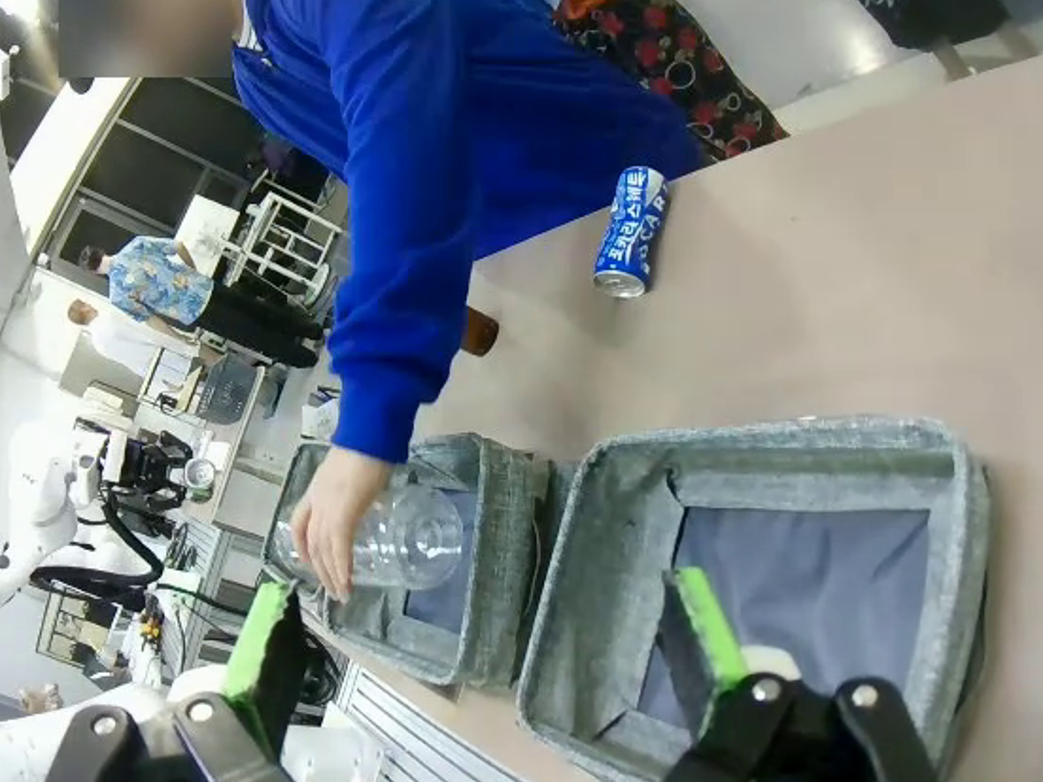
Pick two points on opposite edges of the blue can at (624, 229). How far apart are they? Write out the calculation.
True size ≈ 4.6 cm
Edges: (608, 226), (654, 237)
Apparent size = sqrt((654 - 608)^2 + (237 - 226)^2) = 47 px
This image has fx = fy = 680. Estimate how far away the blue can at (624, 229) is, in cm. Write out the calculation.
Depth = focal length * true size / apparent size = 680 * 4.6 / 47 = 66.6 cm
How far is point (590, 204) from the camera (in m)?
0.88
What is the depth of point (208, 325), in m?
4.31
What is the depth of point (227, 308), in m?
4.32
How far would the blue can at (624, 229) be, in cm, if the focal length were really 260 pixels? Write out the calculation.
Depth = focal length * true size / apparent size = 260 * 4.6 / 47 = 25.4 cm
